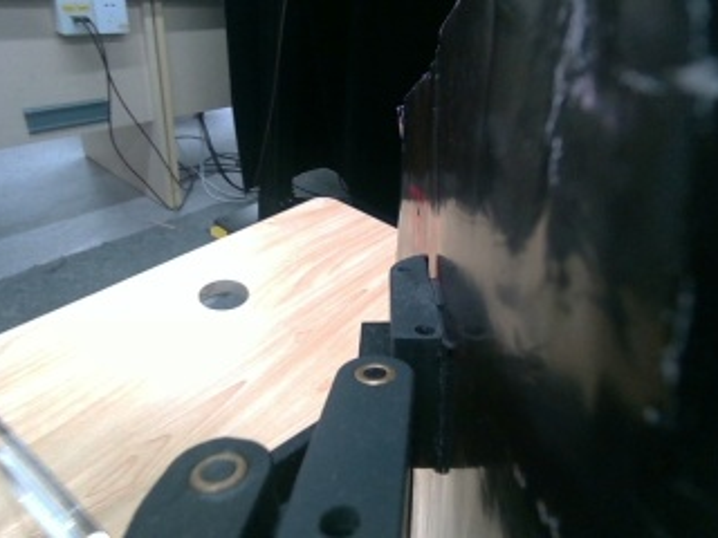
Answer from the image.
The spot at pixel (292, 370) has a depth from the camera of 0.44 meters.
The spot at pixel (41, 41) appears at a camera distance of 1.25 meters.
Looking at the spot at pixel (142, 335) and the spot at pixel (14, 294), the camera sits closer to the spot at pixel (142, 335).
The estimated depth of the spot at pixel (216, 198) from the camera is 1.87 meters.
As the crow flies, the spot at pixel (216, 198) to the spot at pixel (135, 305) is 1.45 meters.
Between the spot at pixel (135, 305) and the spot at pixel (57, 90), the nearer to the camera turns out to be the spot at pixel (135, 305).
